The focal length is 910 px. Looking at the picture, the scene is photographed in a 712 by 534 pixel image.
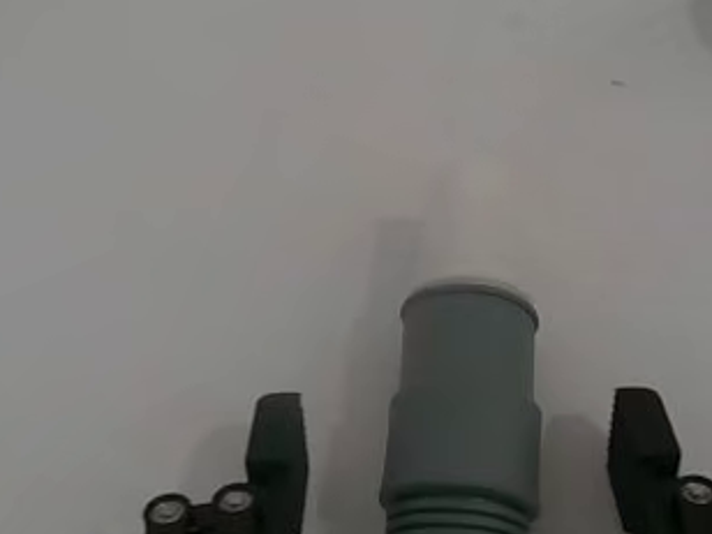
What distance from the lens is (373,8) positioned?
214mm

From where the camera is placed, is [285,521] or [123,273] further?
[123,273]

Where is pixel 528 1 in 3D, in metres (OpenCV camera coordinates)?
(0.041, -0.063, 0.216)

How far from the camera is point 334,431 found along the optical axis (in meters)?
0.16

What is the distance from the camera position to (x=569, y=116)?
19.8 cm

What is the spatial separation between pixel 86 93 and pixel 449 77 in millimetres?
78

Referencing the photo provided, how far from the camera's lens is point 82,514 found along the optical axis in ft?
0.50

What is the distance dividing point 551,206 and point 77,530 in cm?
10.8

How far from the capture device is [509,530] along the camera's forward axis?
5.64 inches

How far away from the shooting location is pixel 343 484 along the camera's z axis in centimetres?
15.6

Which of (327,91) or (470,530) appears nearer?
(470,530)

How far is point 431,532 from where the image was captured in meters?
0.14

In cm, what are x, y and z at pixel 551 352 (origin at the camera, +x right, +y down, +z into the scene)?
(3.7, 1.6, 16.8)

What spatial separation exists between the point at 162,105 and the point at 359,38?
0.152 ft

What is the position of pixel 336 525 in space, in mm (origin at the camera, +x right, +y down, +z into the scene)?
(-3, 44, 152)

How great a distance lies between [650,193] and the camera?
187mm

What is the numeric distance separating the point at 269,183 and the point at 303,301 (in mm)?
28

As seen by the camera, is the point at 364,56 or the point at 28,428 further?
the point at 364,56

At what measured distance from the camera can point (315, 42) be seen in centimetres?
20.8

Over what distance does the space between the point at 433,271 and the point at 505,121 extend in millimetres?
43
